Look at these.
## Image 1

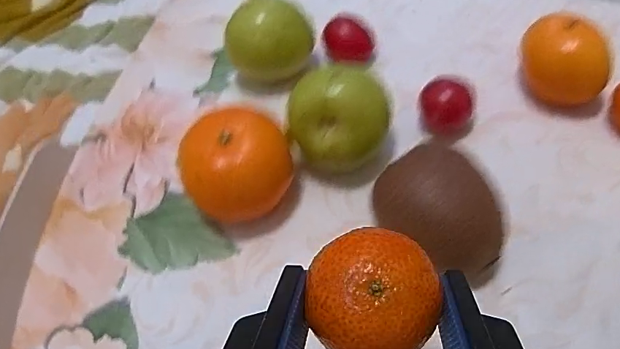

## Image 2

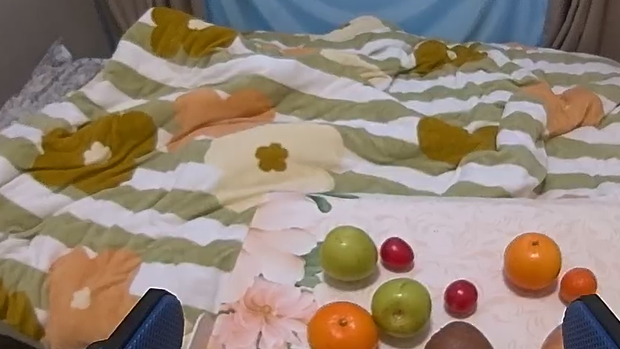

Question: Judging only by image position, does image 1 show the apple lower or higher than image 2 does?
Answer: higher

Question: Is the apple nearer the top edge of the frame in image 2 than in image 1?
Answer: no

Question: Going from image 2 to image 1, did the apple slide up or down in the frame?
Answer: up

